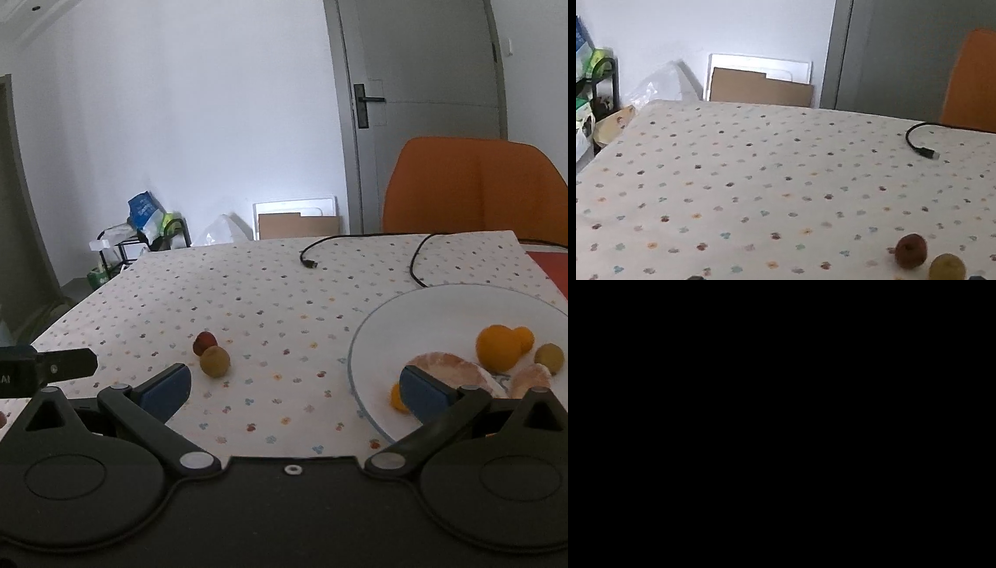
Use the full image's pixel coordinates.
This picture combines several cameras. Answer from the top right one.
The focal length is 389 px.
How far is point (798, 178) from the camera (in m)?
0.366
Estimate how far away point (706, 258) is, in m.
0.255
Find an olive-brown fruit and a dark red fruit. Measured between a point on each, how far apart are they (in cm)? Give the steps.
Olive-brown fruit: pixel (947, 274), depth ≈ 25.6 cm
Dark red fruit: pixel (911, 250), depth ≈ 27.4 cm
Difference in the image plane ≈ 2.7 cm
Depth difference = 27.4 − 25.6 = 1.8 cm
Straight-line distance = √(difference in the image plane² + depth difference²) = √(2.7² + 1.8²) = 3.2 cm
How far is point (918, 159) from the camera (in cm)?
44.6
